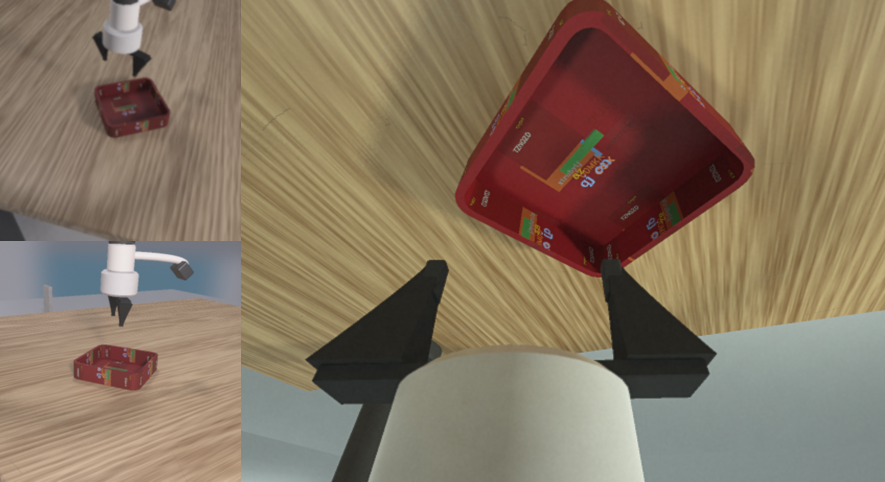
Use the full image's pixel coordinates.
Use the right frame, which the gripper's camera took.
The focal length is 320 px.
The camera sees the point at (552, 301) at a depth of 34.7cm.
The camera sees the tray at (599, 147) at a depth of 21.0cm.
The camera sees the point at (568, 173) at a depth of 22.5cm.
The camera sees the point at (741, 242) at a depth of 27.7cm.
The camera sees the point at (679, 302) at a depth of 34.5cm.
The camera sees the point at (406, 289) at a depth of 12.9cm.
